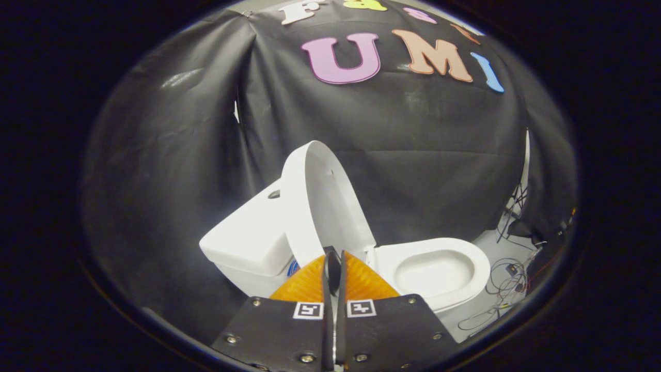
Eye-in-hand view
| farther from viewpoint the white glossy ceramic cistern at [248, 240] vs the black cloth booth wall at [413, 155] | black cloth booth wall |
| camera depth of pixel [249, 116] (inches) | 20.3 |
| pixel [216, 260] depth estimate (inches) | 6.8 |
